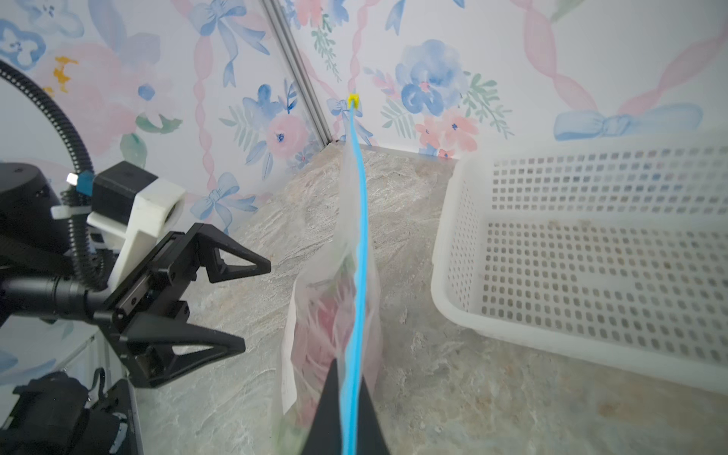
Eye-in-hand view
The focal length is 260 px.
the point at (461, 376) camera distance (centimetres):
30.3
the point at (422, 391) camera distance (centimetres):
30.8
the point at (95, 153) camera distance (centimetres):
51.9
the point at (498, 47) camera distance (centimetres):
40.0
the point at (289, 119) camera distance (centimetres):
78.1
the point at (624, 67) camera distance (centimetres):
32.5
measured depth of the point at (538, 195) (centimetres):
37.7
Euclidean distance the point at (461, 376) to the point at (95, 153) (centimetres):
74.9
